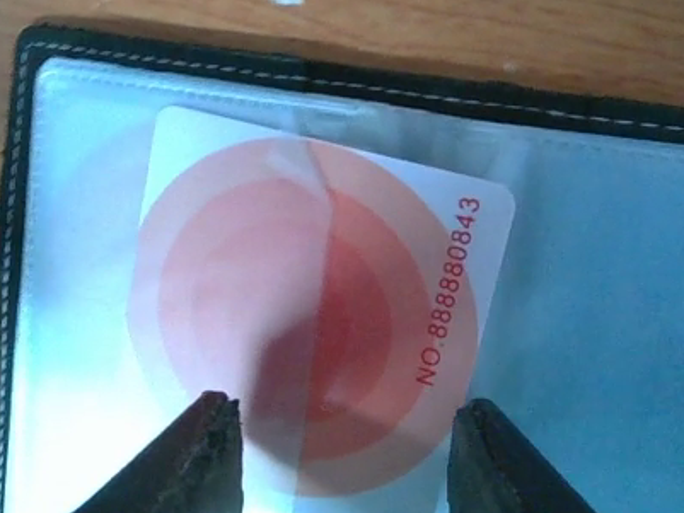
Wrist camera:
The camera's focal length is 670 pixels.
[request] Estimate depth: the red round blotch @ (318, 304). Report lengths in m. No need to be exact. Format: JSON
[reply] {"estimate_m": 0.10}
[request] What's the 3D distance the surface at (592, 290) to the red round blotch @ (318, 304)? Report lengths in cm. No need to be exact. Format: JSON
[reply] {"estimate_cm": 4}
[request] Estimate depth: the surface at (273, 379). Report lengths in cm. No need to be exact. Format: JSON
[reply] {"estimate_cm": 11}
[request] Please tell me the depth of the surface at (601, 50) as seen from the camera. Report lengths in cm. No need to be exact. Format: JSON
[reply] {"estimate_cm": 9}
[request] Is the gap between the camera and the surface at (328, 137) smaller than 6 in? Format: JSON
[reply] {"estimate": true}
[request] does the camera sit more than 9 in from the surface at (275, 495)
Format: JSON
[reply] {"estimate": false}
